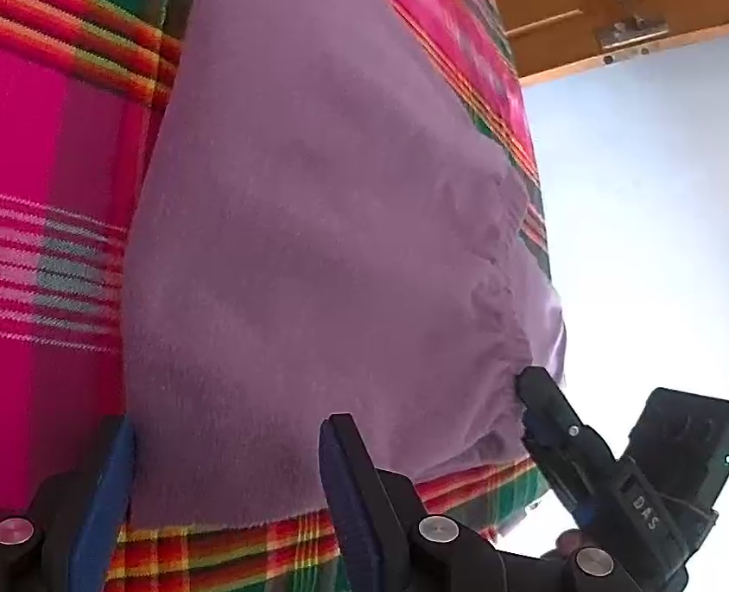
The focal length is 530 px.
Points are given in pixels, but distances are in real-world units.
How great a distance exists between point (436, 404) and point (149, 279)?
0.14m

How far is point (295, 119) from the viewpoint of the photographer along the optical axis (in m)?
0.17

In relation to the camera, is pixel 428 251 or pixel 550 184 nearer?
pixel 428 251

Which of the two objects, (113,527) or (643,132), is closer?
(113,527)

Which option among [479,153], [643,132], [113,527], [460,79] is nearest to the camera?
[113,527]

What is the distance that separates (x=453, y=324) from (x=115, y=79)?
6.80 inches

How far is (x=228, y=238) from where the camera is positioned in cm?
14.3

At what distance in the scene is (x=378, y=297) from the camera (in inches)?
7.73

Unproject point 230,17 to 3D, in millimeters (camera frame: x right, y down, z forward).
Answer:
(-39, -89, 150)

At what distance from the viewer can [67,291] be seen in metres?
0.11

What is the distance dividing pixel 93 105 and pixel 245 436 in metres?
0.10

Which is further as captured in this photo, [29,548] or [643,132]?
[643,132]

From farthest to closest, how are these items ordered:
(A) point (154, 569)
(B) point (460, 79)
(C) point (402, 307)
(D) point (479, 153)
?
(B) point (460, 79), (D) point (479, 153), (C) point (402, 307), (A) point (154, 569)

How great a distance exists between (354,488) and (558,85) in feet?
5.03

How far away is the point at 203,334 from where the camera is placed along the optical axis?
0.438ft

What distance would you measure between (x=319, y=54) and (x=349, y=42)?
0.02 m

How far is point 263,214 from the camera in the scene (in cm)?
15.2

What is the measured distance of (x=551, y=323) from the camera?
1.605 feet

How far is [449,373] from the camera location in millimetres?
241

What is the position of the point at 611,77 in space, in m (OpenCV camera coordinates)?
(0.717, -0.581, 1.286)

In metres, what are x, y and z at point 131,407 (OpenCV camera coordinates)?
(-0.056, 0.028, 0.121)

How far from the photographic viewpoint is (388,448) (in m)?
0.20
